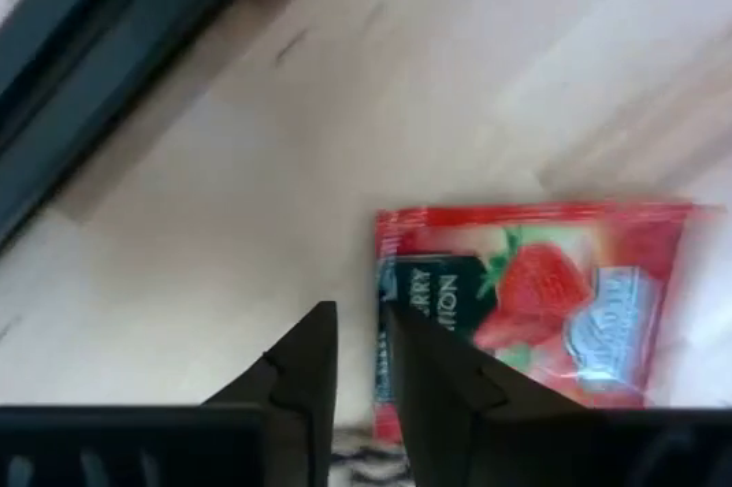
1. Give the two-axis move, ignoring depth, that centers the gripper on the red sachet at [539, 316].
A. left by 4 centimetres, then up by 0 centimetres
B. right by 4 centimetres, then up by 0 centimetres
B.
